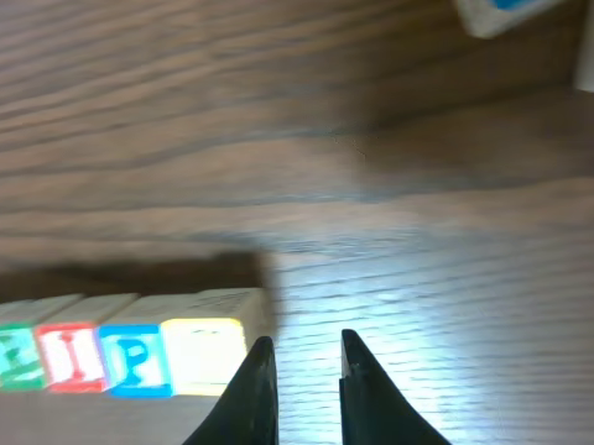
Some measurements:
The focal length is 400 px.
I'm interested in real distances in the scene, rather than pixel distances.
| the spot at pixel [1, 71]–the spot at pixel [157, 190] distance | 91 millimetres |
| dist the spot at pixel [73, 263] to the spot at pixel [297, 343] | 112 millimetres |
| farther-by the spot at pixel [108, 388] vs the spot at pixel [546, 30] | 36 millimetres |
| the spot at pixel [546, 30] ↔ the spot at pixel [108, 388] distance | 204 millimetres |
